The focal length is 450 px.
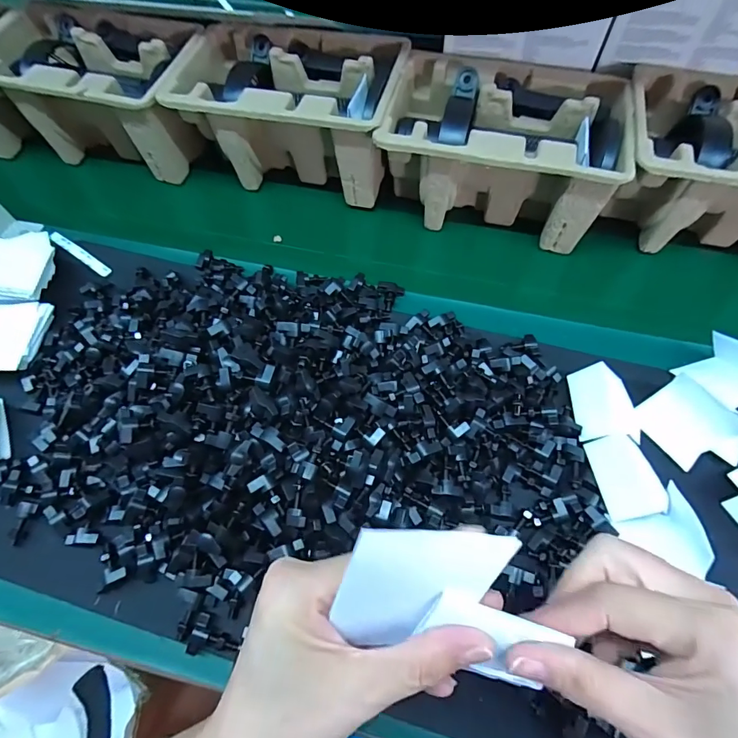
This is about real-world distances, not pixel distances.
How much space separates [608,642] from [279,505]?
205mm

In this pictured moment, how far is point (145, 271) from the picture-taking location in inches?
17.36

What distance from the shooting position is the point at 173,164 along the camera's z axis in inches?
20.05

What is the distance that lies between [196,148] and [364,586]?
0.543 meters

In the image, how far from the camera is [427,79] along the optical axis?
18.29 inches

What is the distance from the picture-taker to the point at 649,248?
0.459 m

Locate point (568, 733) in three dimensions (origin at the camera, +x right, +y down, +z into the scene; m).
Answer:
(0.122, 0.222, 0.272)

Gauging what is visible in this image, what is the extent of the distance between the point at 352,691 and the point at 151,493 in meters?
0.222

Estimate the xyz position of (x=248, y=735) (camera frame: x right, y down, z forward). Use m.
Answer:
(-0.045, 0.136, 0.165)

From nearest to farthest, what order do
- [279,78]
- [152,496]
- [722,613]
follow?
[722,613], [152,496], [279,78]

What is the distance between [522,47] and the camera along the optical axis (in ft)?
1.425

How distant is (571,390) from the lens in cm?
37.5

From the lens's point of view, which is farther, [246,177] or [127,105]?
[246,177]

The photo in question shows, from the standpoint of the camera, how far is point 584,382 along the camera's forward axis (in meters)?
0.368

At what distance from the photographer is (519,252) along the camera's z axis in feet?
1.660

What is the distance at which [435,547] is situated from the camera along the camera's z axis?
0.166 meters

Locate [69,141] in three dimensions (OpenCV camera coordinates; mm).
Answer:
(-348, -264, 517)

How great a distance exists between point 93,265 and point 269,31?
305 millimetres

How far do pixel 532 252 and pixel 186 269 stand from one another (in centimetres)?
37.3

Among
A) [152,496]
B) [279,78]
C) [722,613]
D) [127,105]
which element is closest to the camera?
[722,613]

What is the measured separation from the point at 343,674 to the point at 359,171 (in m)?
0.426

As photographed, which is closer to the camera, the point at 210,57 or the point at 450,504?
the point at 450,504

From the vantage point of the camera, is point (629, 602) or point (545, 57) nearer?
point (629, 602)
